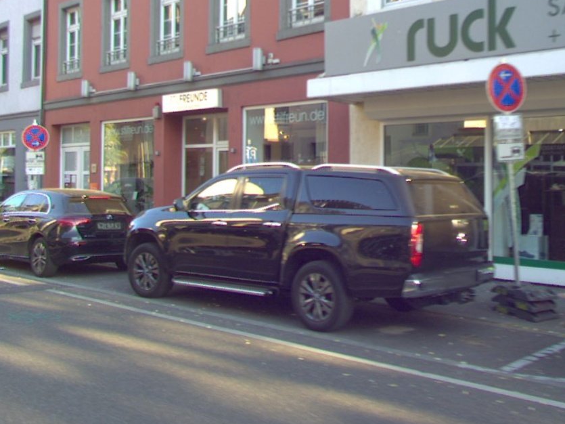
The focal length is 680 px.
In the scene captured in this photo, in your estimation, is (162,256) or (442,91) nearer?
(162,256)

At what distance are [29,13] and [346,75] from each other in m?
14.4

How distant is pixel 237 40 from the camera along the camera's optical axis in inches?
563

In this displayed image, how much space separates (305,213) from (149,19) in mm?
10818

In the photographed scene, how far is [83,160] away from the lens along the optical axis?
1976cm

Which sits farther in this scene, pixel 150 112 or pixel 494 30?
pixel 150 112

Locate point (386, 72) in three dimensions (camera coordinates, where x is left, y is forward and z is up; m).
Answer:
(-1.59, 10.04, 2.06)

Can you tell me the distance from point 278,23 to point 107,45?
22.0ft

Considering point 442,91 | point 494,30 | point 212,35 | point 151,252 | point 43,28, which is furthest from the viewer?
point 43,28

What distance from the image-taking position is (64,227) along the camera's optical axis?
11233mm

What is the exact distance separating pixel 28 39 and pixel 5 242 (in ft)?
38.0

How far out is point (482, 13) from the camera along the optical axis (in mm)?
8885

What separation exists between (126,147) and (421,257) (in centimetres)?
1425

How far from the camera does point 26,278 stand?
11611mm

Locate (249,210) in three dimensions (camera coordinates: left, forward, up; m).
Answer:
(0.38, 8.11, 0.02)

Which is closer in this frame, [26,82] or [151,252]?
[151,252]

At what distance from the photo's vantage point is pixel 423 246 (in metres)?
6.52

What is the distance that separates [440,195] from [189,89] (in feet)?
31.9

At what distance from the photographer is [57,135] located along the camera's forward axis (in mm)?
20550

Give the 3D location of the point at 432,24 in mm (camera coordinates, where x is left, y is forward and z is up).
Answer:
(-2187, 9515, 2636)

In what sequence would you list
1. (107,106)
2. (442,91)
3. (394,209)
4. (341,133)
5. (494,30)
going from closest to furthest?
1. (394,209)
2. (494,30)
3. (442,91)
4. (341,133)
5. (107,106)

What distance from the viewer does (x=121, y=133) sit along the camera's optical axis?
19129 millimetres

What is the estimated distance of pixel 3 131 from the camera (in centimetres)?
2266
